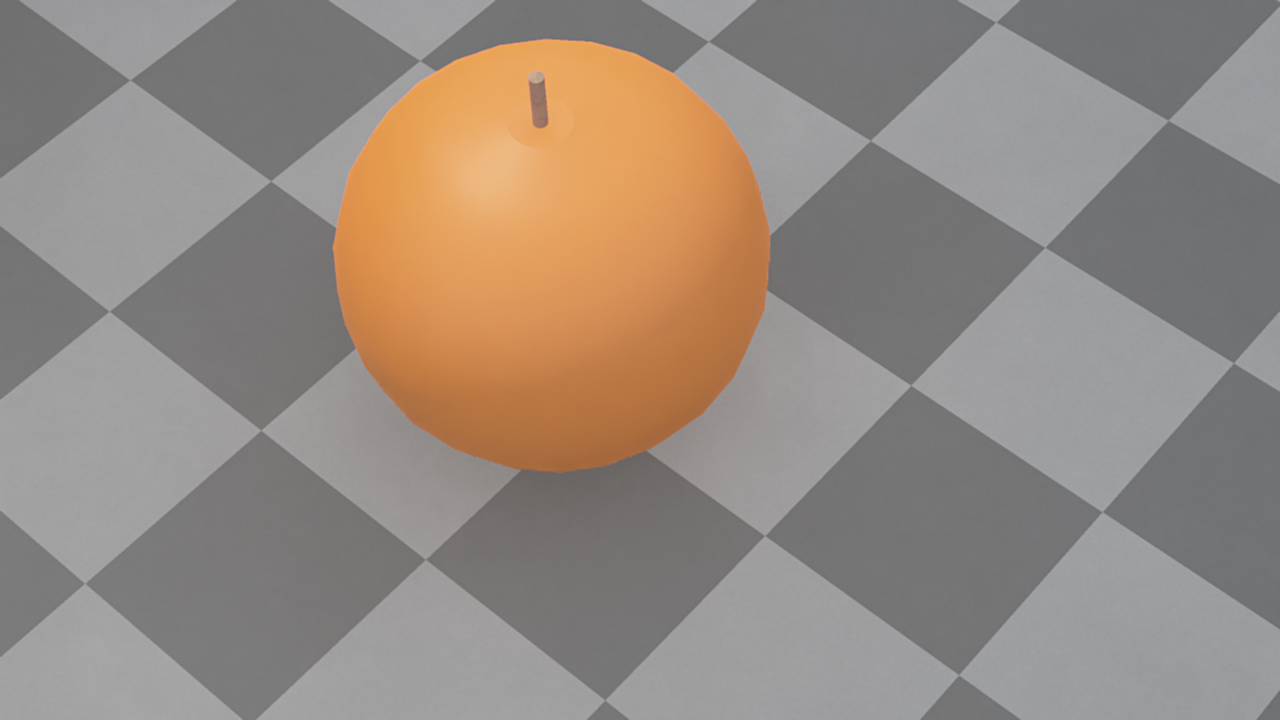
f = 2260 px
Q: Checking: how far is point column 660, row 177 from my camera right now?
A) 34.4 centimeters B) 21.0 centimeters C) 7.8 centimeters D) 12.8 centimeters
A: A) 34.4 centimeters
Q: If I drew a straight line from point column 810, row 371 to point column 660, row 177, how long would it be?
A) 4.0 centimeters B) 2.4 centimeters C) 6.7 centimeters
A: C) 6.7 centimeters
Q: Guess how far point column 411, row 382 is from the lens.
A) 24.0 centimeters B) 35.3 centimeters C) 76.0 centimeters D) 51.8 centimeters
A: B) 35.3 centimeters
